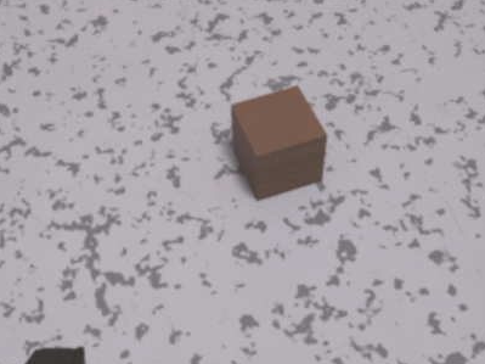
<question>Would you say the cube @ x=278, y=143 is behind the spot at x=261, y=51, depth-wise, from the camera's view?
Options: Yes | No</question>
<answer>No</answer>
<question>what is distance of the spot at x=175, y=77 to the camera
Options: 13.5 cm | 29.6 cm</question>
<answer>29.6 cm</answer>
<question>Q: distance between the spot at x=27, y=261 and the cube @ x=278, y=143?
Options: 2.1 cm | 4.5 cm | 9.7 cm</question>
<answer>9.7 cm</answer>
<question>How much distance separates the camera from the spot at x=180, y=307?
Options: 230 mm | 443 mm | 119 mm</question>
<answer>230 mm</answer>
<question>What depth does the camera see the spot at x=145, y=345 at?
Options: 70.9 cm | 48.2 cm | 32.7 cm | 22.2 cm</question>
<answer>22.2 cm</answer>
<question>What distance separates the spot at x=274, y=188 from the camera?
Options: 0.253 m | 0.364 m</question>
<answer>0.253 m</answer>
